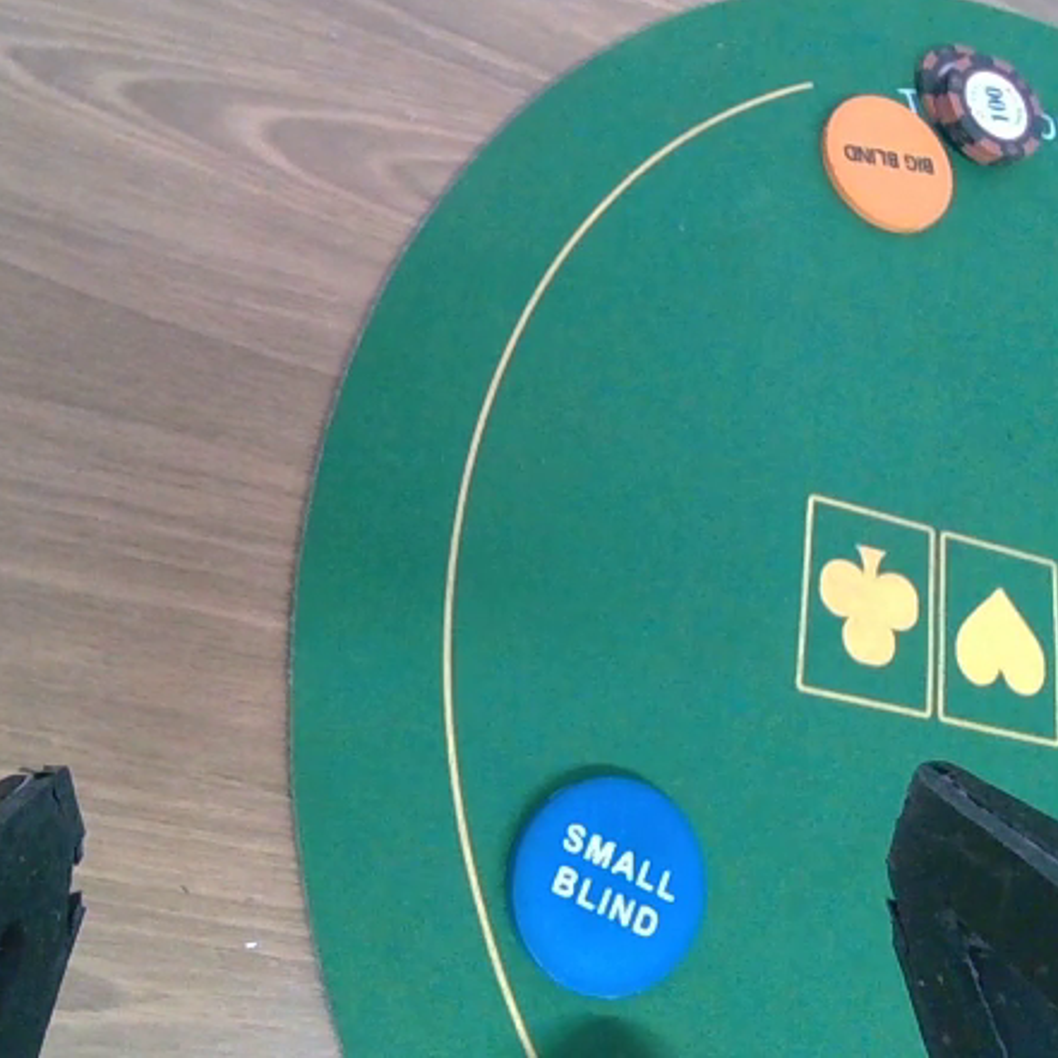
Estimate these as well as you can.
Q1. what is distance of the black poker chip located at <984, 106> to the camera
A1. 31.5 cm

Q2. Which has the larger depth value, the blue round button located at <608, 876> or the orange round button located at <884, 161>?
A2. the orange round button

